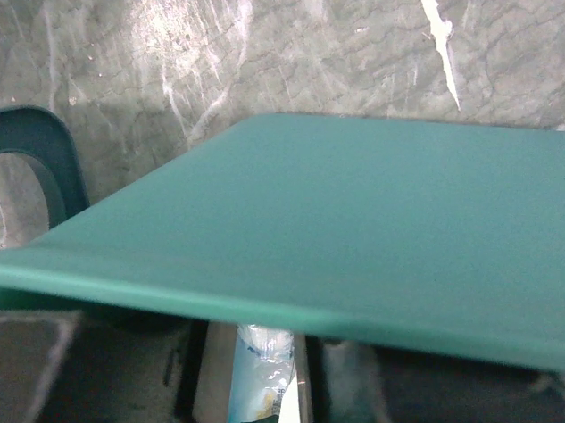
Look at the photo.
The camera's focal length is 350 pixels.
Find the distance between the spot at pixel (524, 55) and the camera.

12.2 centimeters

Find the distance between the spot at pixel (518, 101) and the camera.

12.9 centimeters

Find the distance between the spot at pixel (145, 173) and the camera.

17.2 centimeters

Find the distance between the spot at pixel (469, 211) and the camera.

7.0 centimeters

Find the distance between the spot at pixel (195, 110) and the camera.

15.4 centimeters

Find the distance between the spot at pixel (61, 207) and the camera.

16.3 centimeters

